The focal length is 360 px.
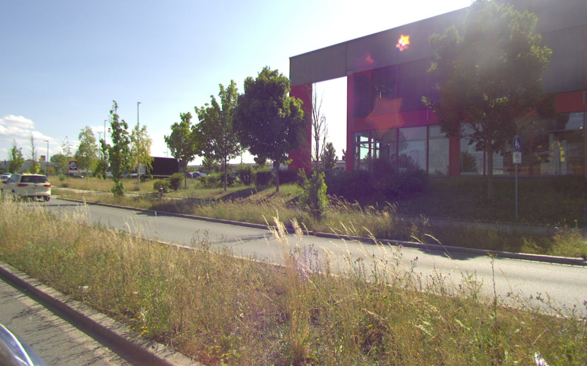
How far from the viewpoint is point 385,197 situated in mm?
18061

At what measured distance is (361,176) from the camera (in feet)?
66.2

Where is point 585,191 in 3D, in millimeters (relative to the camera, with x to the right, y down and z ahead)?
(13166, 359, 15618)

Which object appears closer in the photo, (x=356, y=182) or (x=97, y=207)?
(x=356, y=182)

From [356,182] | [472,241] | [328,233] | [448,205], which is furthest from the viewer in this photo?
[356,182]

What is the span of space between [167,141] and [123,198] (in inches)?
342

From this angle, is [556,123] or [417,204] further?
[556,123]

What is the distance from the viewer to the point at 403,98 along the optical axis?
24.9m

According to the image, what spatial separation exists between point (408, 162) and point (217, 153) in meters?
13.6

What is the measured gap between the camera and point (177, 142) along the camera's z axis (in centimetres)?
2946

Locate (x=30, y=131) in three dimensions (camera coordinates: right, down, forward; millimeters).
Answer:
(-24324, -4653, 33830)

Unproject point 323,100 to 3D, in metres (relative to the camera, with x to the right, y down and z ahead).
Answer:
(1.07, -2.88, 12.74)

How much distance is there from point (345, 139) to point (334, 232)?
59.4 feet

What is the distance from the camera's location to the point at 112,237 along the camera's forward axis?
27.0 feet

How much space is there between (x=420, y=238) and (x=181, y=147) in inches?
934

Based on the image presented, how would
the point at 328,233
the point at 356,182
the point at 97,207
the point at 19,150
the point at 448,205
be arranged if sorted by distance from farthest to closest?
1. the point at 19,150
2. the point at 97,207
3. the point at 356,182
4. the point at 448,205
5. the point at 328,233

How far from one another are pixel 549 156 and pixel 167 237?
23137 mm

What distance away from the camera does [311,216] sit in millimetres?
12212

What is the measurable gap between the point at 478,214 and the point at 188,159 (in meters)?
22.8

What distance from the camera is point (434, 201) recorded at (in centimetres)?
1672

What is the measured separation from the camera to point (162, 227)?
1226 centimetres

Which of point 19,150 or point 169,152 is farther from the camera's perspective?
point 19,150

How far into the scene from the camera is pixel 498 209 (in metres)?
14.5
